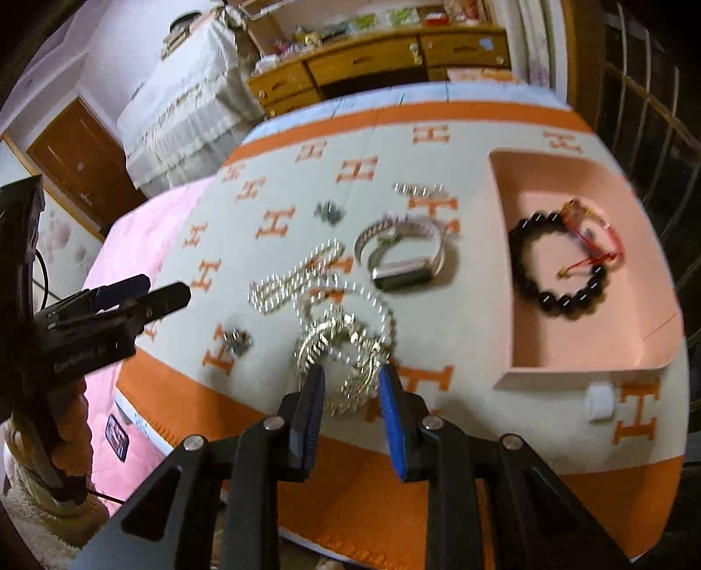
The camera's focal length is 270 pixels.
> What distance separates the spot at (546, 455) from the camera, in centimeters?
10.9 centimeters
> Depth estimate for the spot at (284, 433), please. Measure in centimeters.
7.4 centimeters
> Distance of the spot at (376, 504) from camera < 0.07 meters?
no
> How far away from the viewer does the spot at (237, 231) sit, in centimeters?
31.2 centimeters
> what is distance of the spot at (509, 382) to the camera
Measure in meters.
0.118 meters
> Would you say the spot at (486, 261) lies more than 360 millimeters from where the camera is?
no
